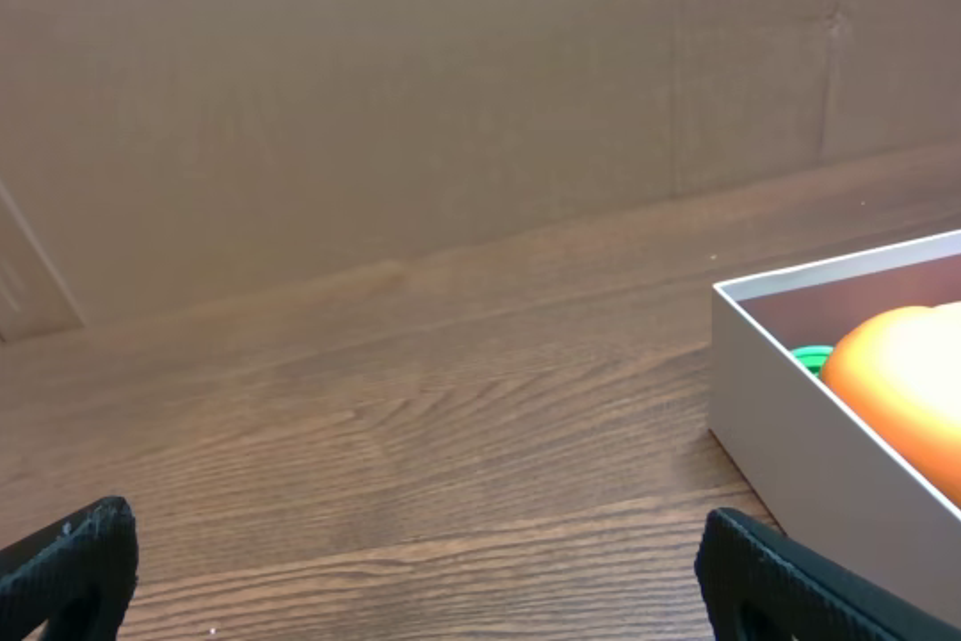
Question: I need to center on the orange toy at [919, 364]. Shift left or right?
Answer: right

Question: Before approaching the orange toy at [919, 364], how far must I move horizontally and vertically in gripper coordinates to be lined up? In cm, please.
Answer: 18.3 right, 3.4 down

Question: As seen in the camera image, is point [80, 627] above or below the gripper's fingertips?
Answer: below

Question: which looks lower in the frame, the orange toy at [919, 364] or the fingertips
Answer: the fingertips

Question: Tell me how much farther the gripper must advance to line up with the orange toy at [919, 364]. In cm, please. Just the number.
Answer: 11.1

